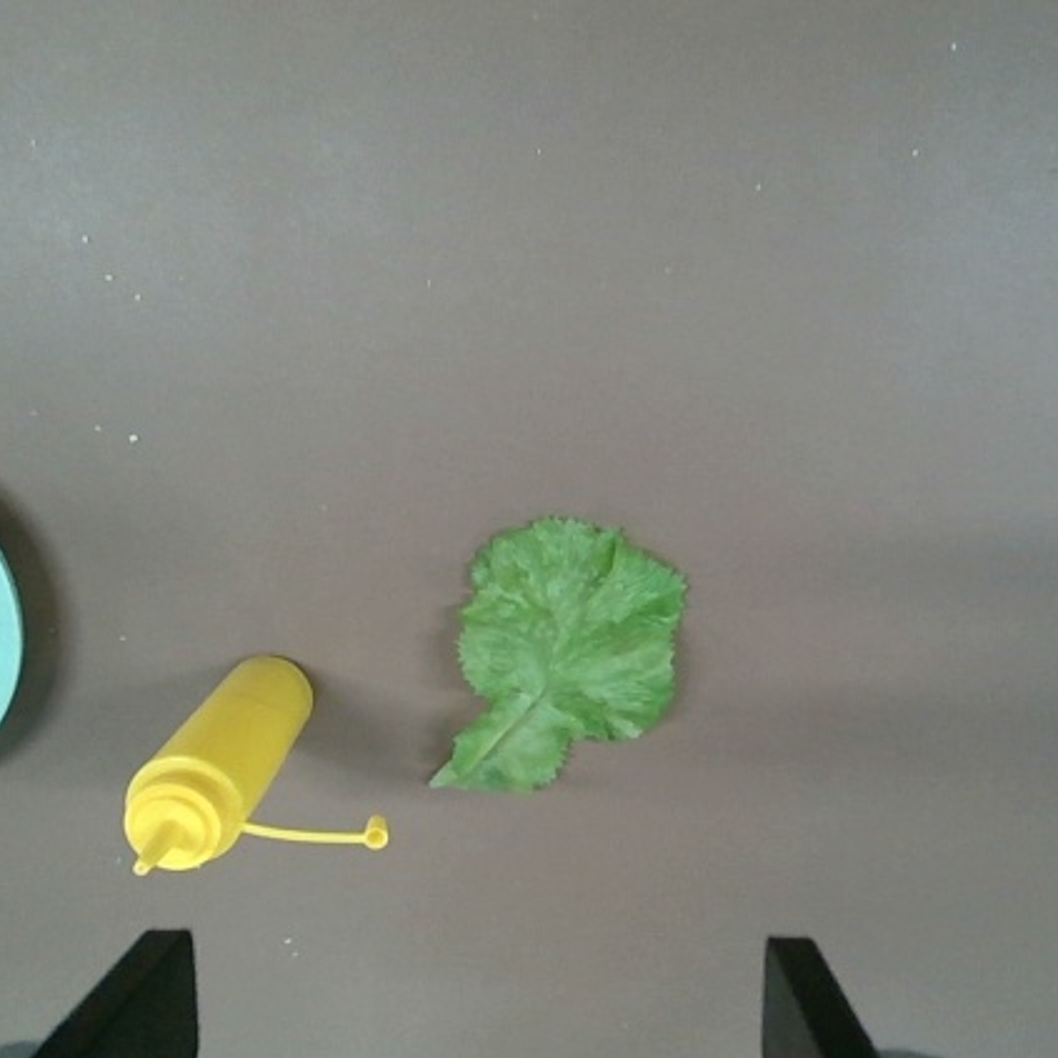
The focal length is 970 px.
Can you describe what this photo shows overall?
A green, lettuce-like leaf and a yellow squeeze bottle with its cap open are on a plain grey-brown surface with a few pale specks. Part of a teal object shows at the left edge. Two dark gripper fingers reach in from the bottom corners.
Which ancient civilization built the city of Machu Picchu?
Machu Picchu was built by the Inca.
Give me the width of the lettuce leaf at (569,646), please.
11.2 cm.
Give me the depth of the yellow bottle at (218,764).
39.5 cm.
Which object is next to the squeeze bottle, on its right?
The green leaf
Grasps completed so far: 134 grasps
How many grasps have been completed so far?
So far, 134 grasps have been completed.
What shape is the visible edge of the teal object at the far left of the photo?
Curved, like an arc
